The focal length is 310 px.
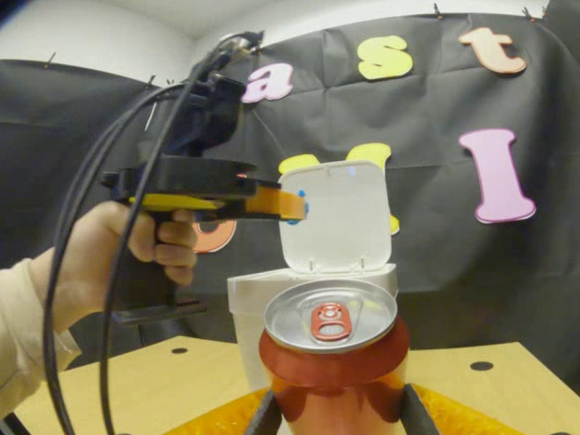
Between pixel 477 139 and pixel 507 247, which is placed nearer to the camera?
pixel 507 247

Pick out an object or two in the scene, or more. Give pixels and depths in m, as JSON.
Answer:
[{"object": "red pop can", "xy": [333, 380], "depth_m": 0.089}, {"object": "raised lid", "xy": [341, 217], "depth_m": 0.482}, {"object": "wooden desk", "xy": [546, 399], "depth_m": 0.266}, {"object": "white bin", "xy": [252, 296], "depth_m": 0.333}]

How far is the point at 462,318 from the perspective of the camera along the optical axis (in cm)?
62.7

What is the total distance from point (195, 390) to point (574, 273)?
992 mm

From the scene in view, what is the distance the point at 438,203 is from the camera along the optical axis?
701 mm

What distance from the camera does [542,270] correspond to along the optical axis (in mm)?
538

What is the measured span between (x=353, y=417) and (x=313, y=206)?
0.428 meters

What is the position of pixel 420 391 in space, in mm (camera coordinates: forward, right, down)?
(108, 59, 92)

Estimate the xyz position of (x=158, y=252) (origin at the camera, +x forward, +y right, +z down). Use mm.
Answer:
(195, -93, 24)

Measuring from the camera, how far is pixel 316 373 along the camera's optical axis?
0.092 metres

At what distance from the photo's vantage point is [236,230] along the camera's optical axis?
967mm

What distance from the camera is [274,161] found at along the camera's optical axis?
97.2cm

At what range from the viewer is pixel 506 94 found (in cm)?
63.8

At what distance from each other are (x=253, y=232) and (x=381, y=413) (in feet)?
2.808

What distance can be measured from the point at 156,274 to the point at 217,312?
823 millimetres

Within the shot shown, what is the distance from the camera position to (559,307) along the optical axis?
1.617 ft

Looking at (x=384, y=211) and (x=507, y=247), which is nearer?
(x=384, y=211)
